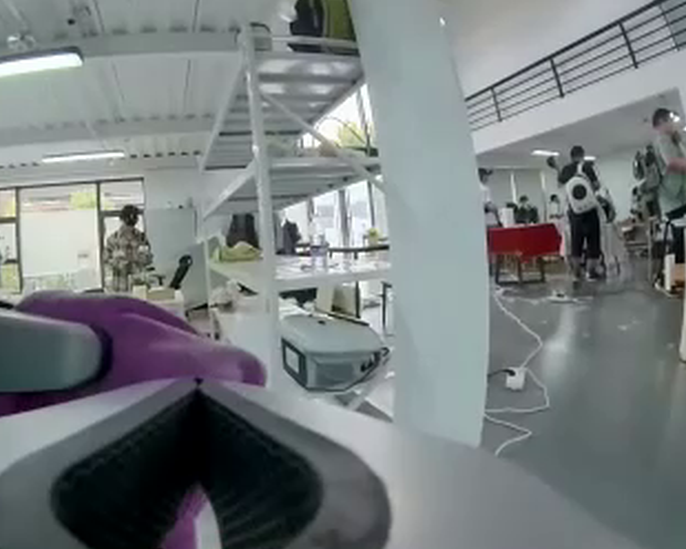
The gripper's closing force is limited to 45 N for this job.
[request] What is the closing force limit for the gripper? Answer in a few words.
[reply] 45 N
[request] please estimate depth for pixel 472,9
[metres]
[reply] 5.93 meters.
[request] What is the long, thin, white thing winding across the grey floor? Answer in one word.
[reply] Cable
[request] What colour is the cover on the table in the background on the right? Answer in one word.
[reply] Red
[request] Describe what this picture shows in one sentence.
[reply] A gripper and a purple-covered hand are in the foreground of a bright workshop with a white pillar, metal shelves, and several people standing in the background.
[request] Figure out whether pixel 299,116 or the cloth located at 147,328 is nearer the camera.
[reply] The cloth located at 147,328.
